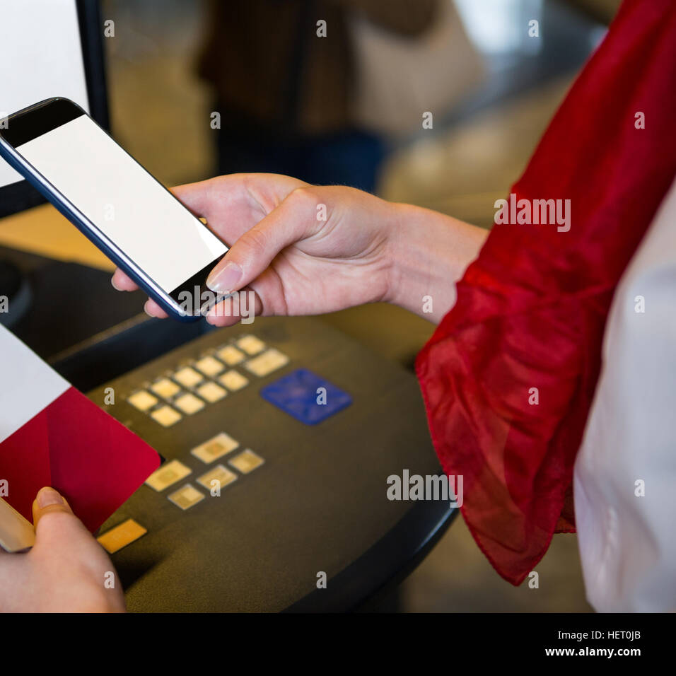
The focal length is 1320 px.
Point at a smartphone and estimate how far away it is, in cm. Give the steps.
Position in the image: (112, 202)
Opposite edges: (17, 112), (217, 300)
Apparent span = sqrt((217 - 17)^2 + (300 - 112)^2) = 274 px
Physical span ≈ 14.5 cm
Depth = focal length * physical span / apparent span = 1320 * 14.5 / 274 = 69.9 cm
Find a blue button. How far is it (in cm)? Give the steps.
Position in the image: (305, 397)
Opposite edges: (261, 388), (350, 404)
Apparent span = sqrt((350 - 261)^2 + (404 - 388)^2) = 90 px
Physical span ≈ 5.3 cm
Depth = focal length * physical span / apparent span = 1320 * 5.3 / 90 = 77.7 cm
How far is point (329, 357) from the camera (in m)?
0.81
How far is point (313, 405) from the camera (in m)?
0.77
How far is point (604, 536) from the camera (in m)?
0.60
